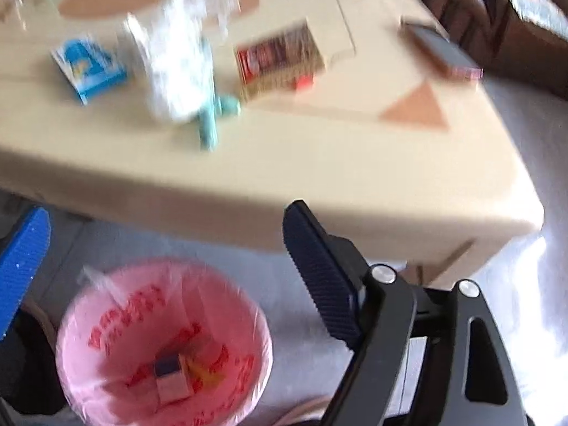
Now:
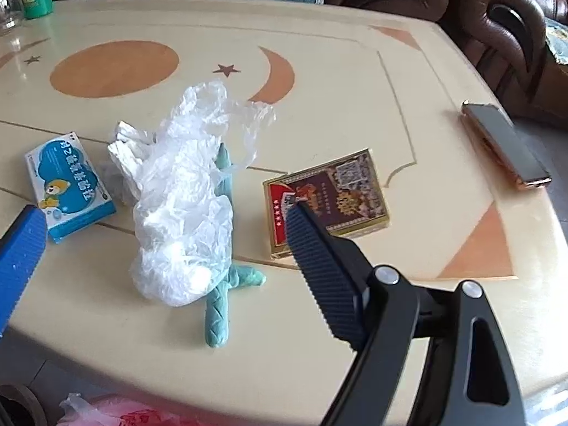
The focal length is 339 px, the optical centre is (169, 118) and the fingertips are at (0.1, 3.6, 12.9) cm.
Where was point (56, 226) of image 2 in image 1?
[83, 87]
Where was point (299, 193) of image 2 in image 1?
[259, 51]
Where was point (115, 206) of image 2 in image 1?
[127, 75]
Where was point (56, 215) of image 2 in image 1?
[83, 82]
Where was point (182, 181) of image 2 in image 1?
[177, 41]
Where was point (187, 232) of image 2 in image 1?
[183, 69]
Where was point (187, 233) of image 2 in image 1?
[183, 70]
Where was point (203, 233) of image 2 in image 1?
[194, 70]
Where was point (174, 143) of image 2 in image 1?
[169, 19]
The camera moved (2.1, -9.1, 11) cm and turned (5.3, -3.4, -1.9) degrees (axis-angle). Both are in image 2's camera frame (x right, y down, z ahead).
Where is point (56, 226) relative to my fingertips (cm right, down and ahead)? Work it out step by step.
Match in image 1: (83, 87)
Lens distortion: too large to triangulate
Depth ~ 25.6 cm
Right of the camera ~ -9.3 cm
Down from the camera ~ 8.9 cm
From the fingertips = (right, down, depth) - fingertips = (-9.3, 8.9, 25.6) - (0.1, 3.6, 12.9) = (-9.4, 5.3, 12.7) cm
Would closing now pinch that exact spot? no
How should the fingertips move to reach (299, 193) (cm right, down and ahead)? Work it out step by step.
Match in image 1: (259, 51)
Lens distortion: too large to triangulate
Depth ~ 23.4 cm
Right of the camera ~ 9.7 cm
Down from the camera ~ 5.6 cm
From the fingertips = (right, down, depth) - fingertips = (9.7, 5.6, 23.4) - (0.1, 3.6, 12.9) = (9.6, 2.0, 10.5) cm
Would closing now pinch that exact spot? no
